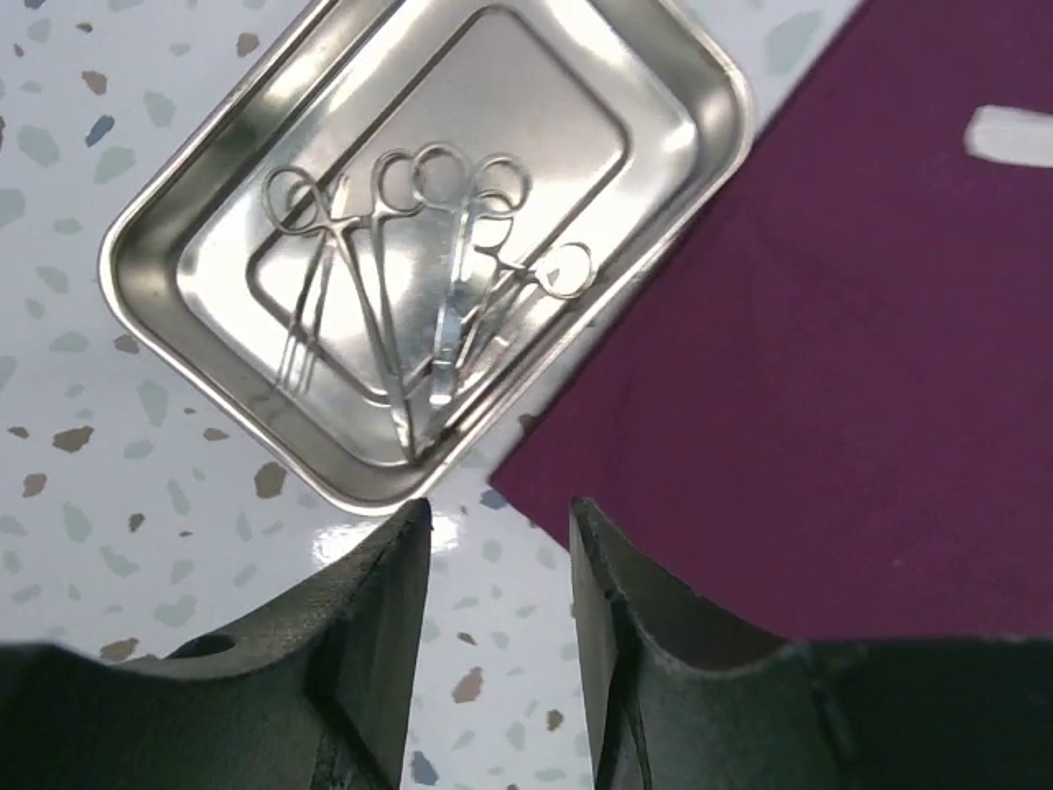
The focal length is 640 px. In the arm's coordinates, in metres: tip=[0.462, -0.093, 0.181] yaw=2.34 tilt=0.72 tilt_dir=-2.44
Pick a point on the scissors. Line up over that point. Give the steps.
Scissors: pixel (308, 214)
Spot straight below the gripper: (495, 420)
Gap right in the image ≈ -0.085 m
Gap up in the image ≈ 0.089 m
Image right, in the arm's axes = (cos(yaw), sin(yaw)) = (cos(2.34), sin(2.34)) = (-0.696, 0.718)
Image up, in the arm's axes = (-sin(yaw), cos(yaw)) = (-0.718, -0.696)
Move = gap right × image right + gap up × image up = -0.085 × (-0.696, 0.718) + 0.089 × (-0.718, -0.696) = (-0.005, -0.123) m
Target = tip + move = (0.462, -0.093) + (-0.005, -0.123) = (0.457, -0.216) m
Length of the move = √((-0.005)² + (-0.123)²) = 0.123 m
Lined up to begin with (within 0.02 m)? 0.123 ≥ 0.02, so no
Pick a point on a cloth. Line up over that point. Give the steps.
Cloth: pixel (810, 423)
Spot straight below the gripper: (495, 420)
Gap right in the image ≈ 0.157 m
Gap up in the image ≈ -0.006 m
Image right, in the arm's axes = (cos(yaw), sin(yaw)) = (cos(2.34), sin(2.34)) = (-0.696, 0.718)
Image up, in the arm's axes = (-sin(yaw), cos(yaw)) = (-0.718, -0.696)
Move = gap right × image right + gap up × image up = 0.157 × (-0.696, 0.718) + (-0.006) × (-0.718, -0.696) = (-0.105, 0.117) m
Target = tip + move = (0.462, -0.093) + (-0.105, 0.117) = (0.357, 0.024) m
Length of the move = √((-0.105)² + 0.117²) = 0.157 m
Lined up to begin with (within 0.02 m)? 0.157 ≥ 0.02, so no
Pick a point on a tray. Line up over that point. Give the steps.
Tray: pixel (612, 97)
Spot straight below the gripper: (495, 420)
Gap right in the image ≈ 0.053 m
Gap up in the image ≈ 0.144 m
Image right, in the arm's axes = (cos(yaw), sin(yaw)) = (cos(2.34), sin(2.34)) = (-0.696, 0.718)
Image up, in the arm's axes = (-sin(yaw), cos(yaw)) = (-0.718, -0.696)
Move = gap right × image right + gap up × image up = 0.053 × (-0.696, 0.718) + 0.144 × (-0.718, -0.696) = (-0.140, -0.062) m
Target = tip + move = (0.462, -0.093) + (-0.140, -0.062) = (0.322, -0.155) m
Length of the move = √((-0.140)² + (-0.062)²) = 0.153 m
Lined up to begin with (within 0.02 m)? 0.153 ≥ 0.02, so no
